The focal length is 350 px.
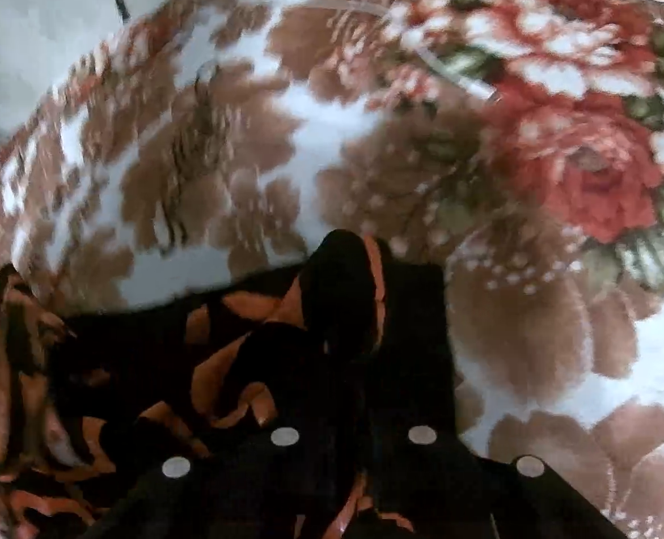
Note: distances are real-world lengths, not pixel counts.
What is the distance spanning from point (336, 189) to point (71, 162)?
0.46 meters

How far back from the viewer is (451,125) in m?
0.21

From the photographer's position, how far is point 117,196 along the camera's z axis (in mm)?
323

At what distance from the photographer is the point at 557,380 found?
0.478ft

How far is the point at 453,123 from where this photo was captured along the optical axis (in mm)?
213

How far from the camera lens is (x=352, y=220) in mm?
210

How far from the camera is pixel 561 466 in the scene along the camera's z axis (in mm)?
130

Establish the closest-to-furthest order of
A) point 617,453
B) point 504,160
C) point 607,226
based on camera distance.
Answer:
point 617,453 < point 607,226 < point 504,160

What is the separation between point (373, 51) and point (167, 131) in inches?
8.85

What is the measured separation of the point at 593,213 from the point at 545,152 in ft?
0.16

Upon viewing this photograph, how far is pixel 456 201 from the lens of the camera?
0.19 meters

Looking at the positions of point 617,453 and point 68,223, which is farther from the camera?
point 68,223

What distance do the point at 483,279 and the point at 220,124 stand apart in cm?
26.0

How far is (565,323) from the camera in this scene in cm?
15.1

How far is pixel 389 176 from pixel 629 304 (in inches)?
6.53

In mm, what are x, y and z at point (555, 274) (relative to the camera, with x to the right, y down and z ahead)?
(118, 1, 159)

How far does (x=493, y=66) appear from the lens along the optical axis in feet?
0.70

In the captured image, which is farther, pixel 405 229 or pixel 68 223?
pixel 68 223

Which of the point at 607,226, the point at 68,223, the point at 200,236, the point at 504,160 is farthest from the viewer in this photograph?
the point at 68,223

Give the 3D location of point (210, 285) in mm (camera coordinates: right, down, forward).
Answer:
(-87, 11, 240)

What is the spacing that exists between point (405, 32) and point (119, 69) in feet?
1.41

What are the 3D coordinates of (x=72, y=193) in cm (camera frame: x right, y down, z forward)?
(-36.0, -10.9, 37.8)

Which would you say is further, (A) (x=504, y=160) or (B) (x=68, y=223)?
(B) (x=68, y=223)
